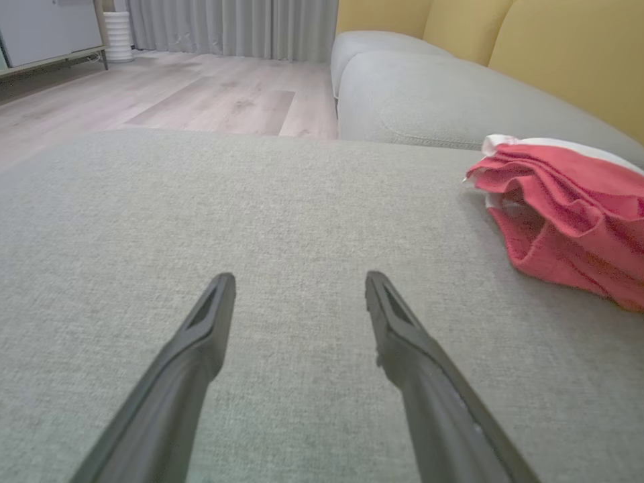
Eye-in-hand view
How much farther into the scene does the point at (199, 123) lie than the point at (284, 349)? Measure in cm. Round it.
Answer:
138 centimeters
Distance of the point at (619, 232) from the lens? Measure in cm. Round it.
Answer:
17 centimeters
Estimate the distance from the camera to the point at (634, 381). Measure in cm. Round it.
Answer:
16 centimeters
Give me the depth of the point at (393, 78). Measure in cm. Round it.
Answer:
88 centimeters
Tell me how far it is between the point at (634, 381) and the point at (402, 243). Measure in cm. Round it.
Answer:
13 centimeters
